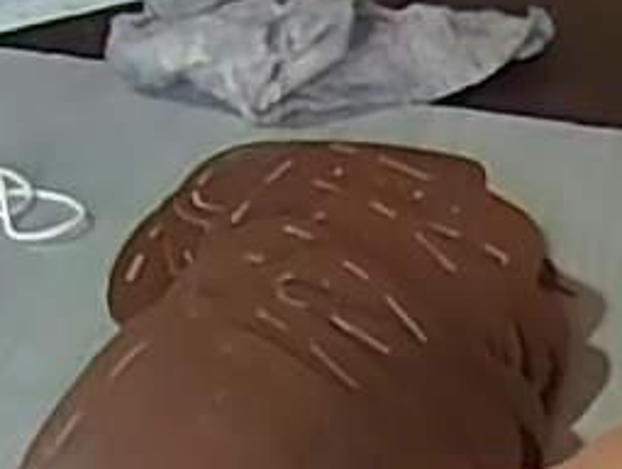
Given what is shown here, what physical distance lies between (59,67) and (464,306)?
0.717 feet

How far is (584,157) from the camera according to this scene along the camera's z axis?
1.569 ft

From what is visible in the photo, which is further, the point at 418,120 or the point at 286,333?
the point at 418,120

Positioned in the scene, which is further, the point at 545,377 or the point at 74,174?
the point at 74,174

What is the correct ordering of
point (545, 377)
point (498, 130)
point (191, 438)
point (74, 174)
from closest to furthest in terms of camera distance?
1. point (191, 438)
2. point (545, 377)
3. point (74, 174)
4. point (498, 130)

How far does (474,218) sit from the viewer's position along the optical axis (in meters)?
0.385

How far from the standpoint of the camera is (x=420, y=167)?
409 mm

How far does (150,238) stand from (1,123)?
0.322ft

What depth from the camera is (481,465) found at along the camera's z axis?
0.313 m

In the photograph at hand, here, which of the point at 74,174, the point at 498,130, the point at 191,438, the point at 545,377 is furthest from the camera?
the point at 498,130

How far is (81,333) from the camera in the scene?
0.372 m

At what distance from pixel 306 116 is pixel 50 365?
16.0 cm

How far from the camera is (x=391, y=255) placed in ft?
1.195

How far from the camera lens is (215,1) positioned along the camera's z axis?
506 mm

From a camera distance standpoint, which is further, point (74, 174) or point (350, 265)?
point (74, 174)

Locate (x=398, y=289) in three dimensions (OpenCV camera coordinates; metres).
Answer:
(0.022, 0.013, 0.349)

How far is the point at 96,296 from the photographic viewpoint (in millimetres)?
388

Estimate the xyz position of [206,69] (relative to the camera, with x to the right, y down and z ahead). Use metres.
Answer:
(-0.035, -0.056, 0.486)

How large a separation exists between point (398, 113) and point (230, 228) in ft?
0.475

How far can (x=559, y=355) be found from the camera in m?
0.355

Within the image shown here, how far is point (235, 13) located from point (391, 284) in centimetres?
17.7

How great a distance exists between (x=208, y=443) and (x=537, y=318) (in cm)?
9.9

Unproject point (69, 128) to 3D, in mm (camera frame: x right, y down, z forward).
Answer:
(-79, -35, 475)
